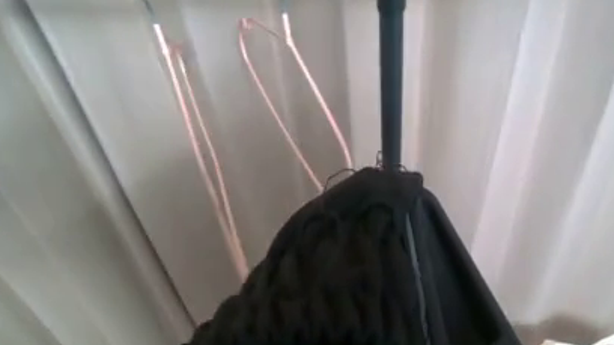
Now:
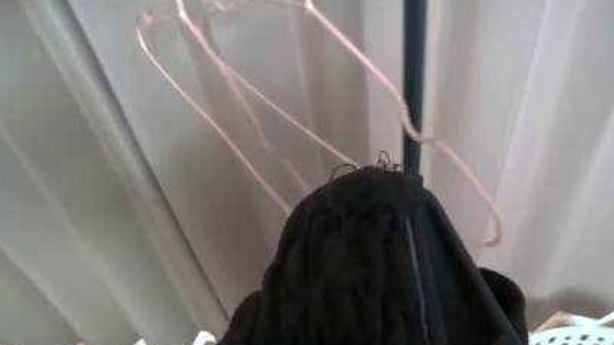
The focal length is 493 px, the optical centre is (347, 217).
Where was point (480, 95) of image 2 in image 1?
[461, 123]
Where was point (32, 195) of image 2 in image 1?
[10, 220]
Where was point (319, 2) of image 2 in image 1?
[298, 32]
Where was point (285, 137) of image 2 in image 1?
[266, 164]
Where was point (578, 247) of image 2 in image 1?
[563, 272]
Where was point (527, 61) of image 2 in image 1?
[506, 90]
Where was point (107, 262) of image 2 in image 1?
[87, 288]
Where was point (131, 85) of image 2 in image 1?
[110, 112]
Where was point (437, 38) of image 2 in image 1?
[416, 67]
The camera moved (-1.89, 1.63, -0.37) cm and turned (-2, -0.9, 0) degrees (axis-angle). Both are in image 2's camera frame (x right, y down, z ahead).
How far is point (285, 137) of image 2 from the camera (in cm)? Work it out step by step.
Same point in image 1: (266, 164)
Lens distortion: small
Corrected for the turn = (266, 164) rotated by (2, 0.9, 0) degrees = (274, 147)
Disparity in x = 274 - 285 = -11 px
Pixels from centre = 274 - 347 = -73 px
Depth = (focal length · move right - pixels from centre · move ahead) / disparity = (493 · (-1.89) - (-73) · (-0.37)) / (-11) = (-931.77 - 27.01) / (-11) = -958.78 / (-11) = 87.2 cm
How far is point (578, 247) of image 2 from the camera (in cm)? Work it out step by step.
Same point in image 1: (563, 272)
Lens distortion: small
Corrected for the turn = (563, 272) rotated by (2, 0.9, 0) degrees = (572, 255)
Disparity in y = 255 - 247 = 8 px, too small to triangulate
Depth ≈ 111.7 cm
